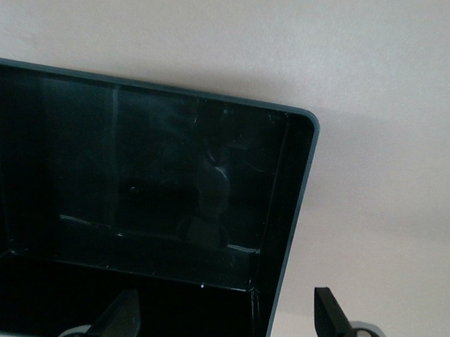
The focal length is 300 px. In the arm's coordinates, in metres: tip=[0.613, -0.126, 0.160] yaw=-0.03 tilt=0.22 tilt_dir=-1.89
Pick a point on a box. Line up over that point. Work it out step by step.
Box: pixel (161, 191)
Going straight down, the gripper lands at: (244, 190)
Error right in the picture ≈ -0.092 m
Error up in the picture ≈ -0.002 m
Picture right, in the arm's axes = (cos(yaw), sin(yaw)) = (cos(-0.03), sin(-0.03)) = (1.000, -0.030)
Picture up, in the arm's axes = (-sin(yaw), cos(yaw)) = (0.030, 1.000)
Move = error right × picture right + error up × picture up = -0.092 × (1.000, -0.030) + (-0.002) × (0.030, 1.000) = (-0.092, 0.001) m
New position = tip + move = (0.613, -0.126) + (-0.092, 0.001) = (0.521, -0.125) m
Distance to move = √((-0.092)² + 0.001²) = 0.092 m
Lined up to begin with (within 0.02 m)? 0.092 ≥ 0.02, so no
